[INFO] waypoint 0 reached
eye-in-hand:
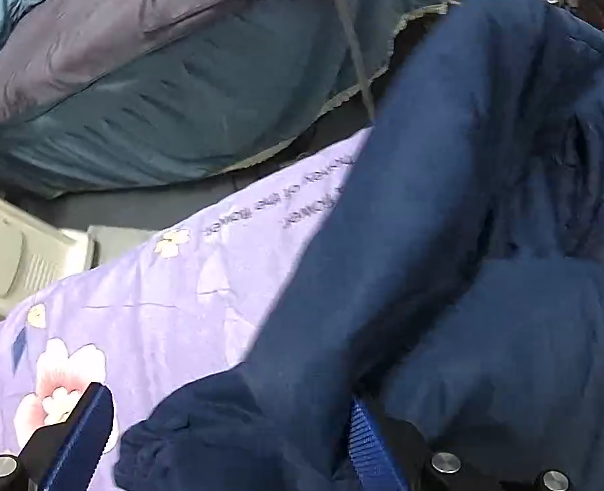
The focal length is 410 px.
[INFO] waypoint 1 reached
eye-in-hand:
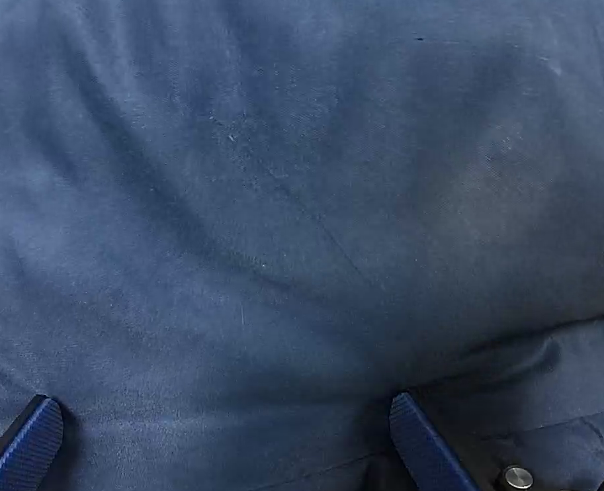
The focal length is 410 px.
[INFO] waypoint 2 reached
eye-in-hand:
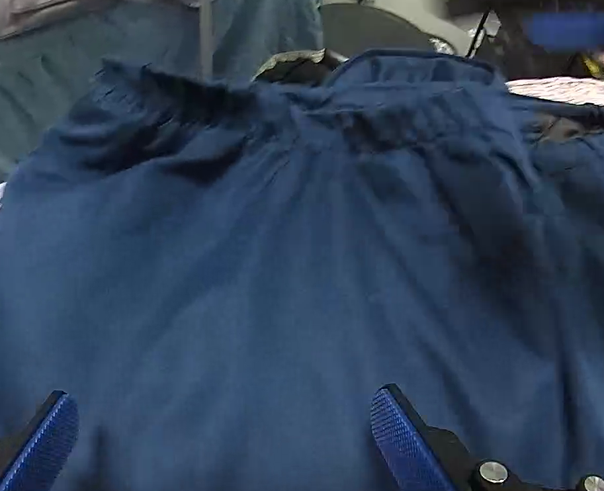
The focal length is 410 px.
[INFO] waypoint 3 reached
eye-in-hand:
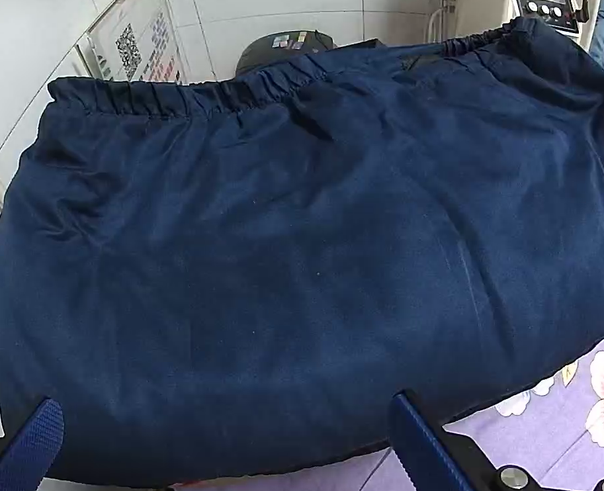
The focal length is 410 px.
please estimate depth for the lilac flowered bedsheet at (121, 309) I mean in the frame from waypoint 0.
0.374 m

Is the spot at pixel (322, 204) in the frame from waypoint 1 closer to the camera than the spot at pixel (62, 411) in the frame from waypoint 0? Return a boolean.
True

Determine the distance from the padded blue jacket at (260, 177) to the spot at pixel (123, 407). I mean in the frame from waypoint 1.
0.076 m

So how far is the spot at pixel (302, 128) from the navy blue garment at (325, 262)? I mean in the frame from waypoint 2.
0.084 m

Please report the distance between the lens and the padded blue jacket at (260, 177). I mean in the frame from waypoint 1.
0.113 m

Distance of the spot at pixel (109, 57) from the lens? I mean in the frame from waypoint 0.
0.683 m

